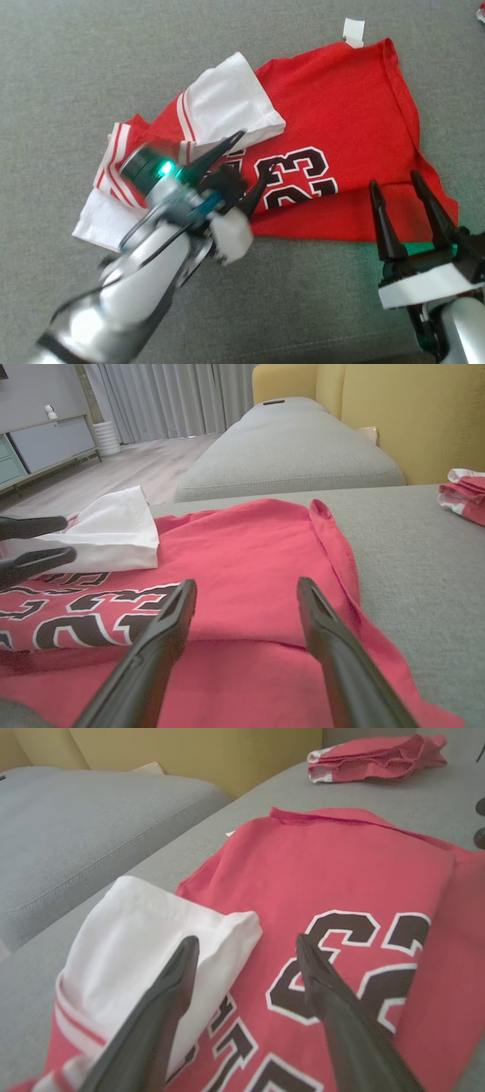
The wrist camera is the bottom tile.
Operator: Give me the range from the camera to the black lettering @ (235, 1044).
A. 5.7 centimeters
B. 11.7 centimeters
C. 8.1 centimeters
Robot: B
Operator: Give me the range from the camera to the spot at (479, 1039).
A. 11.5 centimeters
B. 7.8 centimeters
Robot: A
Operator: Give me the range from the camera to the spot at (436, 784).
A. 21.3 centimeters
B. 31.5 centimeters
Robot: B
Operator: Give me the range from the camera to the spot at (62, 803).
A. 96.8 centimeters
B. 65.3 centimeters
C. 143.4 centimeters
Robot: B
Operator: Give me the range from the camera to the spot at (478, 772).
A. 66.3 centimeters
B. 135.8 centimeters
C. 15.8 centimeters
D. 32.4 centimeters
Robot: D
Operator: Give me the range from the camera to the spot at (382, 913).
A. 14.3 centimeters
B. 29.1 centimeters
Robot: A
